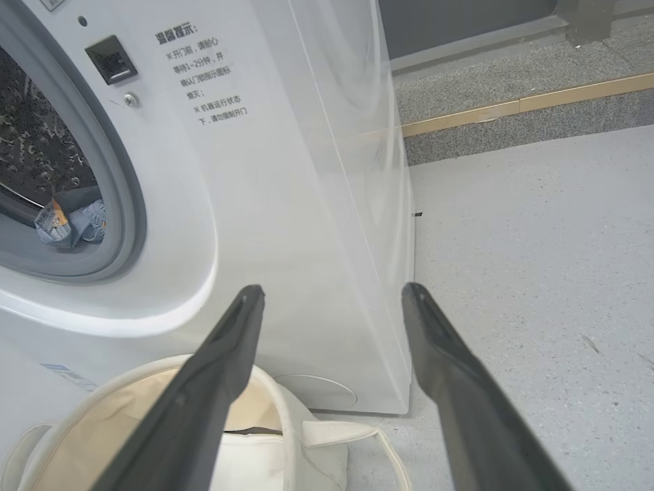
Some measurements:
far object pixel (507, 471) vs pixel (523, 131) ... pixel (523, 131)
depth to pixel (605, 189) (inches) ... 28
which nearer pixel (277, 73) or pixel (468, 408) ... pixel (468, 408)
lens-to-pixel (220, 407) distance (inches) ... 3
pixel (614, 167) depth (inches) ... 29
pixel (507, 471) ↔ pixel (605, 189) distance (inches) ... 34
